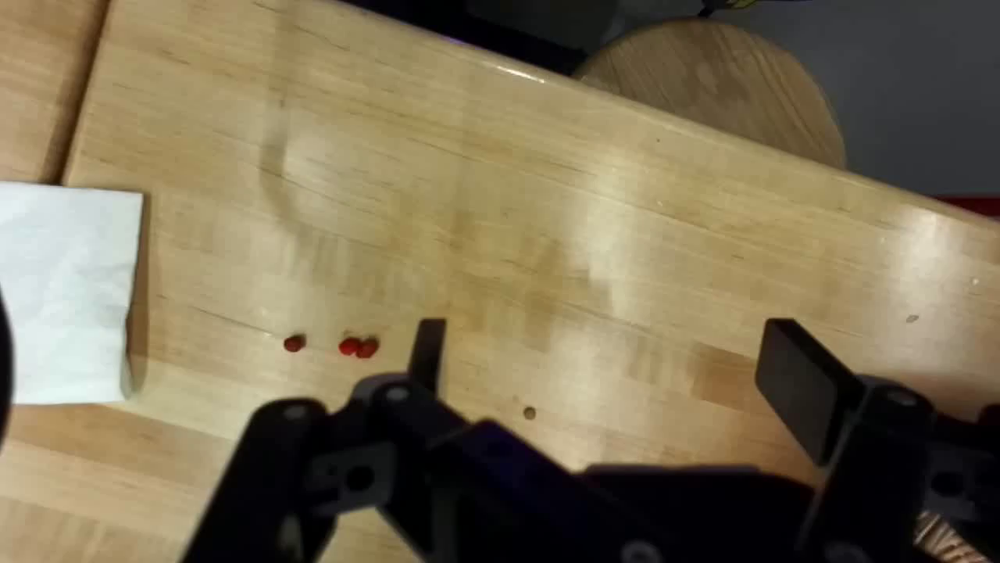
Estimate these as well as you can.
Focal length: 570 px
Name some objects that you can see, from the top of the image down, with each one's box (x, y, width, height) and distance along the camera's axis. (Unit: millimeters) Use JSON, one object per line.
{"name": "round wooden stool", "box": [576, 19, 270, 149], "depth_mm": 551}
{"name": "white paper napkin", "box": [0, 182, 142, 221], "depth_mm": 249}

